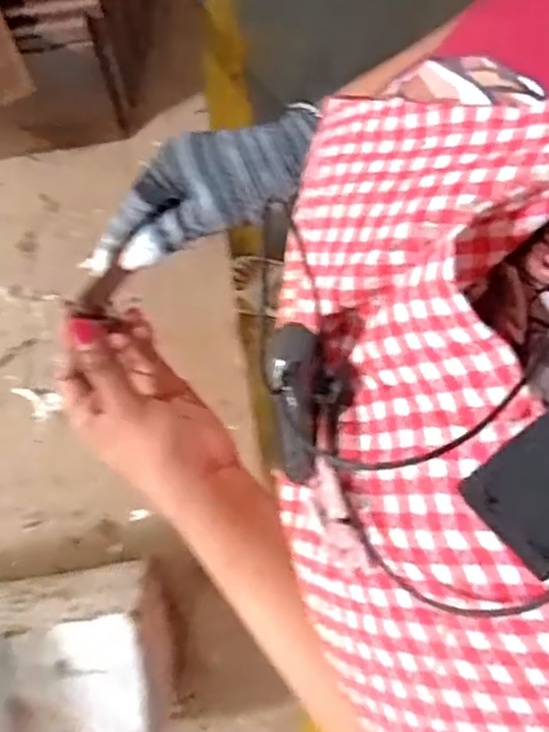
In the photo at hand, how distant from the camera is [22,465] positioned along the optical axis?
0.576 meters

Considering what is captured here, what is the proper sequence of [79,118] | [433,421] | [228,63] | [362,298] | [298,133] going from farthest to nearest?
[228,63]
[79,118]
[298,133]
[362,298]
[433,421]

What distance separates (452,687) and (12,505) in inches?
17.29

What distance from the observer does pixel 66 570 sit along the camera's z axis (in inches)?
22.78

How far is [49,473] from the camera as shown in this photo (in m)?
0.577

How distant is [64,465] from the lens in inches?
22.76

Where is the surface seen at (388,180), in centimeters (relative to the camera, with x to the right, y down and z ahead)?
(4.1, -6.8, 24.1)

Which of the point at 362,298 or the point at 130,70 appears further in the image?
the point at 130,70

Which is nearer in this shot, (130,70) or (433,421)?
(433,421)

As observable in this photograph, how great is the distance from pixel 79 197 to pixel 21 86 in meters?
0.127

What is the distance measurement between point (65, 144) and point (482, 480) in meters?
0.463

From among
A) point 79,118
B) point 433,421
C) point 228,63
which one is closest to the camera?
point 433,421

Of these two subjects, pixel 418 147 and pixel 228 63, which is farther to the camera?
pixel 228 63

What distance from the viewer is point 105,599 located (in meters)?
0.513

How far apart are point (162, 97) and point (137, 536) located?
36.8cm

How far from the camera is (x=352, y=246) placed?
0.245 meters

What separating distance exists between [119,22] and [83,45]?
0.175 feet

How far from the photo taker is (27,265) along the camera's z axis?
55.8 cm

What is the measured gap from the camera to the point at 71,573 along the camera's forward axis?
56.8 centimetres

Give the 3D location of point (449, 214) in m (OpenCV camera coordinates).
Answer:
(0.055, -0.049, 0.215)

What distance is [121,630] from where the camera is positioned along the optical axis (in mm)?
489

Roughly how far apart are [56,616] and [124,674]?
59mm

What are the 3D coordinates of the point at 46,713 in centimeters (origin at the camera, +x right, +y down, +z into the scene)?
(-15.1, 21.8, 49.4)
